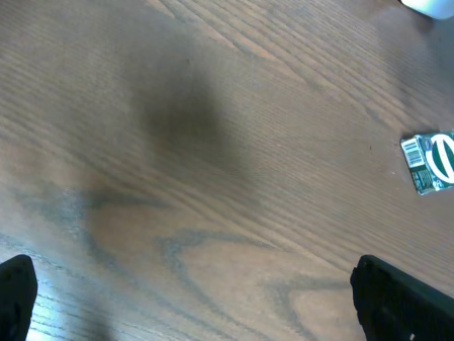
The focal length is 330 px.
Is the green packet seen at <437, 160> sitting left or right of the fingertips?
Answer: right
Check: the white barcode label seen at <410, 147> lies to the left of the end effector?
Answer: No
What forward advance puts the fingertips level with the white barcode label seen at <410, 147> (millimetres)?
Answer: 275
How far must you still advance to be level with the green packet seen at <437, 160> (millimetres)?
Answer: 265
